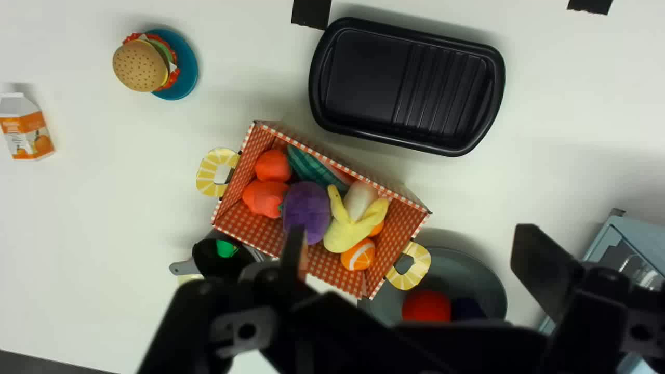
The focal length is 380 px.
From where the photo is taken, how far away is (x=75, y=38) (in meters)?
0.566

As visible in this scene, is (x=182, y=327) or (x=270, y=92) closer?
(x=182, y=327)

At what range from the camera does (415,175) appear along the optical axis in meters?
0.592

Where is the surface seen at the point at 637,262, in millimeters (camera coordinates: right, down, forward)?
(386, 94, 485)

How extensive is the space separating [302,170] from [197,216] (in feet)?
0.807

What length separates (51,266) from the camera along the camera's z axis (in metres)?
0.768

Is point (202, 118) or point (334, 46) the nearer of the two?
point (334, 46)

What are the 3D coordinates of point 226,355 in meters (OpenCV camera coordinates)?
(-0.031, 0.049, 0.112)

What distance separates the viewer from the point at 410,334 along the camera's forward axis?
0.297 ft

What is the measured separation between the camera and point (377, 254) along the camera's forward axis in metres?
0.589

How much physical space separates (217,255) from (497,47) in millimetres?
543

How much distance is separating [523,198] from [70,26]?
723mm

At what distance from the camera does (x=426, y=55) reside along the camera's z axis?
519 mm

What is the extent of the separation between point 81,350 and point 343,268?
700mm

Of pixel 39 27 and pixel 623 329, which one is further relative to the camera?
pixel 39 27

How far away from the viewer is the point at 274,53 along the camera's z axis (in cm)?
54.5

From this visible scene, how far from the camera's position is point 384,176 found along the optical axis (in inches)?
23.54

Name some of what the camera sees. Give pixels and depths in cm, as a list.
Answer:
- orange-and-white carton (27, 130): 60.2 cm
- toy burger (141, 66): 50.5 cm
- orange slice-marked ball (358, 254): 56.7 cm
- red-and-white checkered box (402, 221): 55.6 cm
- yellow peeled banana (343, 235): 53.3 cm
- black tray (363, 78): 54.2 cm
